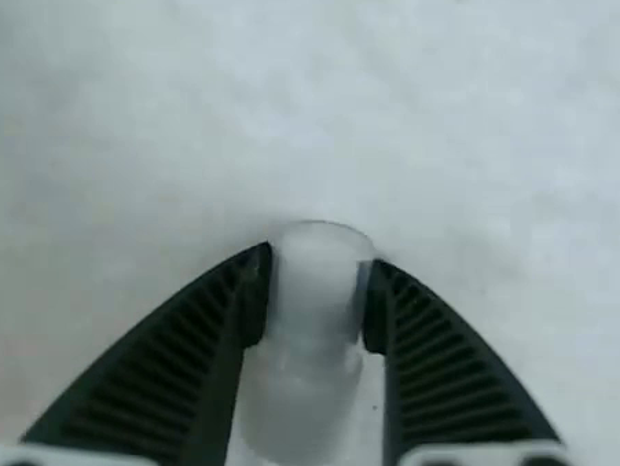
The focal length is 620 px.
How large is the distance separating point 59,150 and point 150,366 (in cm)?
5.0

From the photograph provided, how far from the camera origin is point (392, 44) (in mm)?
110

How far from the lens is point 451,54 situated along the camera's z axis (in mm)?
110

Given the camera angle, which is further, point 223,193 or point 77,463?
point 223,193

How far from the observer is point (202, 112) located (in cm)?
11.8

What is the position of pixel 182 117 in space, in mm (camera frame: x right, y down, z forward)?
(-25, -22, 119)

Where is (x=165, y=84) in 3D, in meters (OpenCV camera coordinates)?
(-0.027, -0.028, 0.116)

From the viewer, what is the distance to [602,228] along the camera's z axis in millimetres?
123

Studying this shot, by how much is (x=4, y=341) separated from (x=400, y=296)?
3.59 inches

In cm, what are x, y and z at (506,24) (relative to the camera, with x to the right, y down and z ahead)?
(3.5, -3.7, 10.7)

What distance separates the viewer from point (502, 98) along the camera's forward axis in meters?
0.113

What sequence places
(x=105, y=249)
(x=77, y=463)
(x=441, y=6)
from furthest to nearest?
1. (x=105, y=249)
2. (x=441, y=6)
3. (x=77, y=463)

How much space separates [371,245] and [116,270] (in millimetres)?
55

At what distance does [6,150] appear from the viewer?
0.124 m

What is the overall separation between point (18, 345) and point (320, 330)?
7.0 cm

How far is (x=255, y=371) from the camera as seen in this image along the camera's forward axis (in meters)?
0.141

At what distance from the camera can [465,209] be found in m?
0.124

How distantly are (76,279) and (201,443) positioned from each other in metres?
0.059

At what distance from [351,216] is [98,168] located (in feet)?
0.169

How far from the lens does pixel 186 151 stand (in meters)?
0.122

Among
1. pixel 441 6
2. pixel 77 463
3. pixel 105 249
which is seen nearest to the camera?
pixel 77 463

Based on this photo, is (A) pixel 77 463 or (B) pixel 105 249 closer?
(A) pixel 77 463
